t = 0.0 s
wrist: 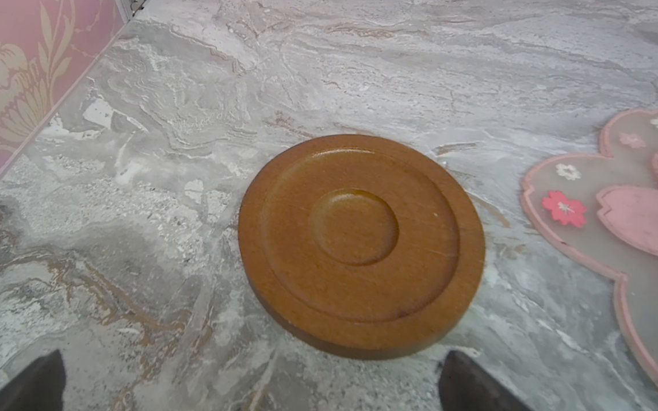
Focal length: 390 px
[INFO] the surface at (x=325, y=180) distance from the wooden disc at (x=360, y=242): 0.036 metres
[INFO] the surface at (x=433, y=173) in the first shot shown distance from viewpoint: 0.210 metres
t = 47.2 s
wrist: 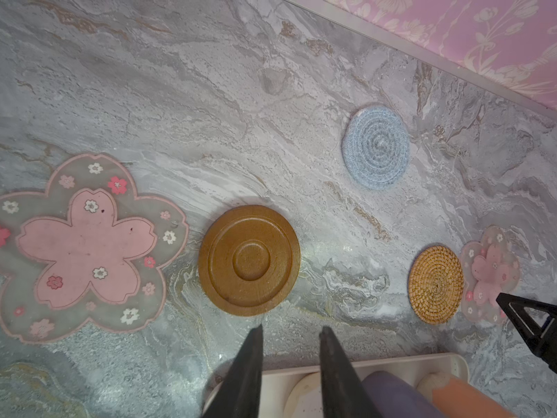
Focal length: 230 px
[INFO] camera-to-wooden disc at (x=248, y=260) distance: 0.257 metres
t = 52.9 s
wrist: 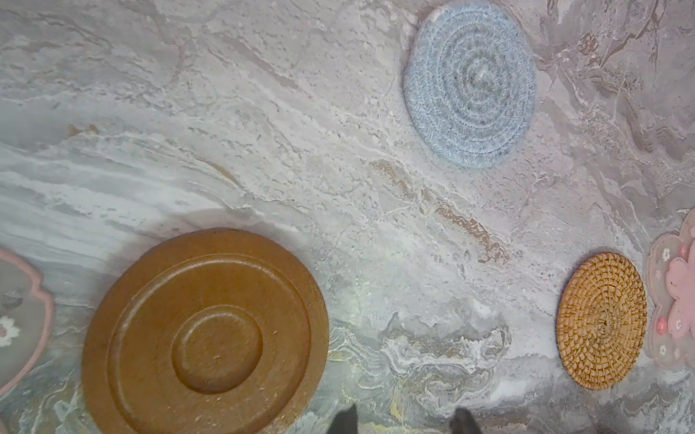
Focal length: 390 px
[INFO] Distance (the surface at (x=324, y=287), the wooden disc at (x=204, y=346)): 0.066 metres
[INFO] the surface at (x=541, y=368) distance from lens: 0.290 metres
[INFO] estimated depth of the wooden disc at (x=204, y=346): 0.209 metres
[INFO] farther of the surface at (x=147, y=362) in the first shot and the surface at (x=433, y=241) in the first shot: The surface at (x=433, y=241) in the first shot
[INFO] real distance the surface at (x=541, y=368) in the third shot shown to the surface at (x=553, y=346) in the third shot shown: 0.019 metres
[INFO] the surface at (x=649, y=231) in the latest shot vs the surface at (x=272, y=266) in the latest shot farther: The surface at (x=649, y=231) in the latest shot
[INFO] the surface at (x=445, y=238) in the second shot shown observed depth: 0.349 metres
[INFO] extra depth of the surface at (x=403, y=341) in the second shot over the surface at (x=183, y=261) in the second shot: 0.080 metres
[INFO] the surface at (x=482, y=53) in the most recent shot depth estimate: 0.252 metres
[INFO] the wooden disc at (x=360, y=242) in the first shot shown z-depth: 0.192 metres
